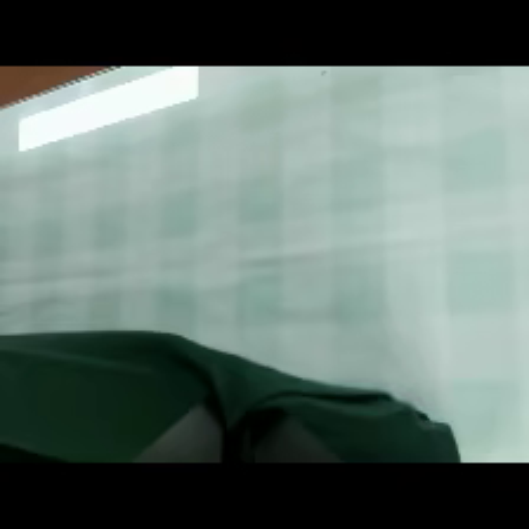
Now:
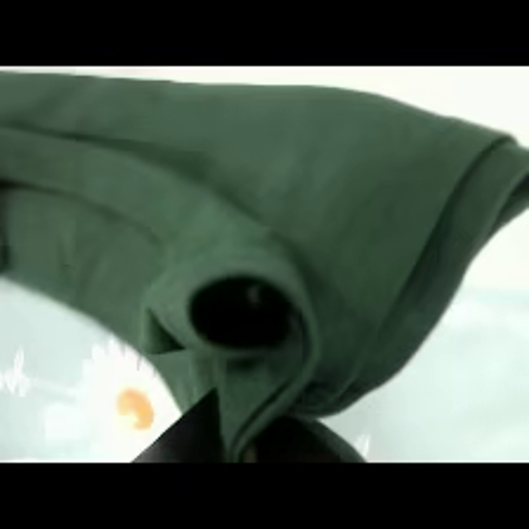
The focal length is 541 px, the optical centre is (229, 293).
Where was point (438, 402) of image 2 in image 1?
out of view
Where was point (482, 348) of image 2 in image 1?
out of view
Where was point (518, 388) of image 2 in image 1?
out of view
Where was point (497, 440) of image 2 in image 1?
out of view
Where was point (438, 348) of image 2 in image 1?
out of view
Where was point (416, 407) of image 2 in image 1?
out of view
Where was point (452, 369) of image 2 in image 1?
out of view
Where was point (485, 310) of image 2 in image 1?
out of view
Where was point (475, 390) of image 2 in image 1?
out of view
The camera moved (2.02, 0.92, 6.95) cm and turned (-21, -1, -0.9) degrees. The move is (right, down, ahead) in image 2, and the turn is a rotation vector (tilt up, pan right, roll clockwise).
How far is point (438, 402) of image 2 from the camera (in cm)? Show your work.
Match in image 1: out of view, so can't triangulate
Depth ≈ 31.8 cm
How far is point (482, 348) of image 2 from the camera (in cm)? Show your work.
Match in image 1: out of view, so can't triangulate
Depth ≈ 29.7 cm
